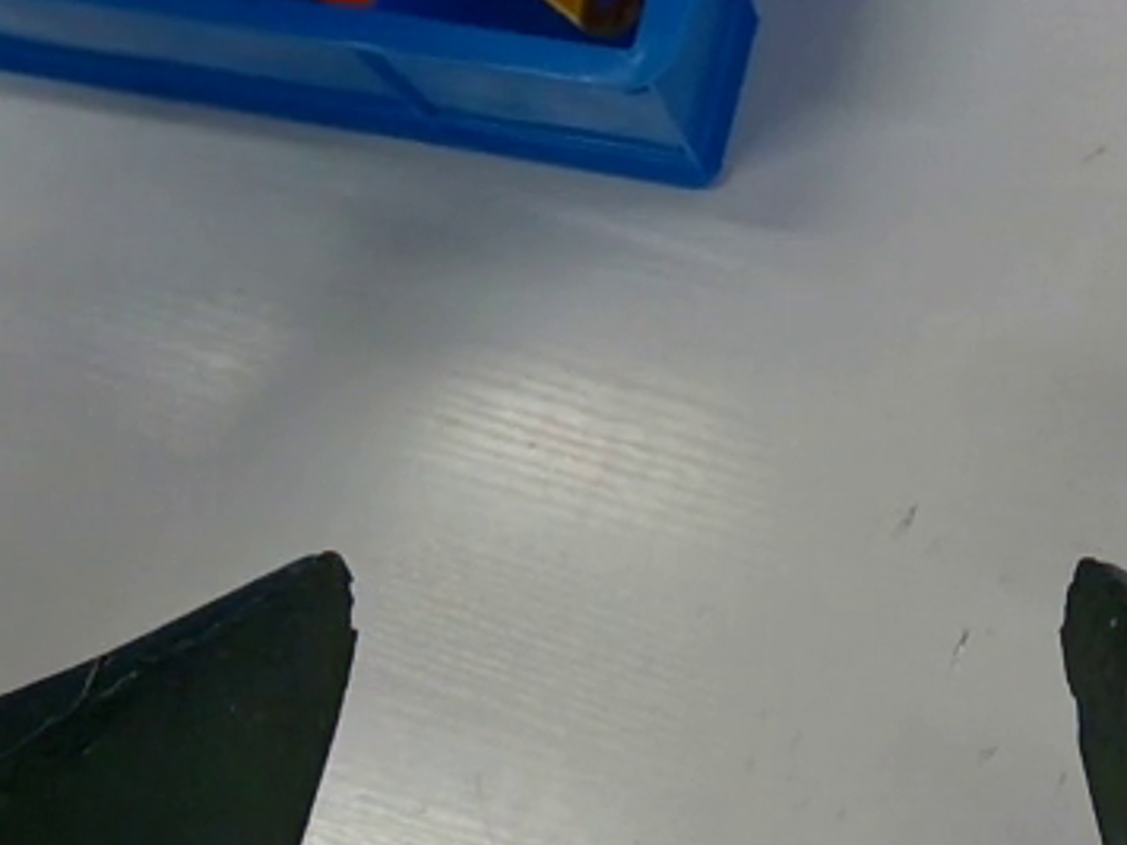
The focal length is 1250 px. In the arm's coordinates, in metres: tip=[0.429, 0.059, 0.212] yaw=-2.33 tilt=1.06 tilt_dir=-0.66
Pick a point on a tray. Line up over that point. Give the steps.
Tray: pixel (343, 55)
Going straight down, the gripper lands at: (863, 624)
Offset right in the picture ≈ -0.128 m
Offset up in the picture ≈ 0.148 m
Picture right, in the arm's axes = (cos(yaw), sin(yaw)) = (cos(-2.33), sin(-2.33)) = (-0.688, -0.725)
Picture up, in the arm's axes = (-sin(yaw), cos(yaw)) = (0.725, -0.688)
Move = offset right × picture right + offset up × picture up = -0.128 × (-0.688, -0.725) + 0.148 × (0.725, -0.688) = (0.195, -0.009) m
Goal = tip + move = (0.429, 0.059) + (0.195, -0.009) = (0.624, 0.050) m
Length of the move = √(0.195² + (-0.009)²) = 0.195 m
Lined up to begin with (within 0.02 m)? 0.195 ≥ 0.02, so no
